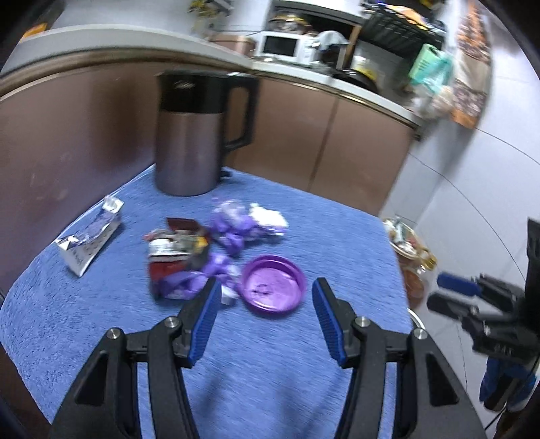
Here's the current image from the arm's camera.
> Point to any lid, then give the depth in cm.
[272, 289], 25.6 centimetres
